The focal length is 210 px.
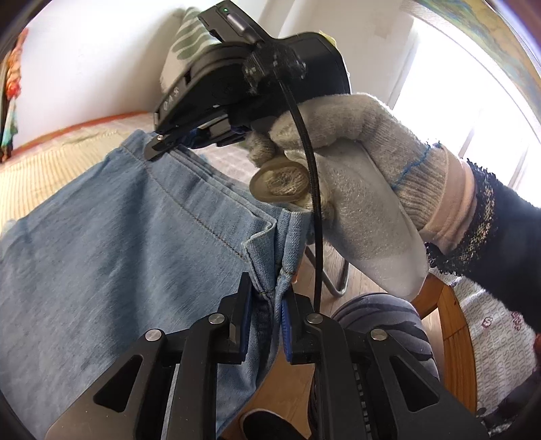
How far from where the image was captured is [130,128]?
0.421 m

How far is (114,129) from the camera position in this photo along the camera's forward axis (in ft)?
1.289

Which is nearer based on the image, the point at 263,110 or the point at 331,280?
the point at 263,110

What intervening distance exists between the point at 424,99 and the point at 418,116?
14.5 centimetres

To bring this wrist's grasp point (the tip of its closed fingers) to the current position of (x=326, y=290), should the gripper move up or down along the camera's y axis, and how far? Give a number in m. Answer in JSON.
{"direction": "down", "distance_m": 0.203}

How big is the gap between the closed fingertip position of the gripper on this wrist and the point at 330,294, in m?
0.655

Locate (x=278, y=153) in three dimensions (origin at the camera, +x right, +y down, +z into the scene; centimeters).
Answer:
(0.8, -4.9, 13.8)

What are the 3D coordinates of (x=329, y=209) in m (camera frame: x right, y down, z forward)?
(0.038, -0.010, 0.123)

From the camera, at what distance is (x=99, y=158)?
273 millimetres

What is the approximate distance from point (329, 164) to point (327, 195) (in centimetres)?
1.9

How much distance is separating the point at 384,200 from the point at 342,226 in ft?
0.106

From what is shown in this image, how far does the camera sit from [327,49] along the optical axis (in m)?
0.086

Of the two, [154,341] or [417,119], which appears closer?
[154,341]

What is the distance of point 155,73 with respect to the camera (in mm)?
502

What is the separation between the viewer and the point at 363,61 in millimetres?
870

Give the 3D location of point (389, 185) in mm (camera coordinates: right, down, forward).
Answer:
(79, -25, 117)

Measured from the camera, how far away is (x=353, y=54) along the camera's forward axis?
0.864 metres

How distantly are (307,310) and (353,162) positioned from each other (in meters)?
0.090

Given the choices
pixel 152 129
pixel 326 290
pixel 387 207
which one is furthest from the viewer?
pixel 326 290

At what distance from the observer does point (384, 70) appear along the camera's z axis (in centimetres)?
86.1

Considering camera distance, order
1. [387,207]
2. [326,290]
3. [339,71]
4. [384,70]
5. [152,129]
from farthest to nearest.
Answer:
1. [384,70]
2. [326,290]
3. [152,129]
4. [387,207]
5. [339,71]

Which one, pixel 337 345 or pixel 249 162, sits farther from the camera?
pixel 249 162

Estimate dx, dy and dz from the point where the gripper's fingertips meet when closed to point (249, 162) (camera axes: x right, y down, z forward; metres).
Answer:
(-0.038, -0.173, 0.322)

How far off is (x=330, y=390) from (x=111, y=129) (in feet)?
1.992

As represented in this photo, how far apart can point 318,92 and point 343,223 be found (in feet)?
0.268

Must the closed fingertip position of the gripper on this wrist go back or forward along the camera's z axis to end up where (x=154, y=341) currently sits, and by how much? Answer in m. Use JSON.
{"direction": "back", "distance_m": 0.073}

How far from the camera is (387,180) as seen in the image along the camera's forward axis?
0.390ft
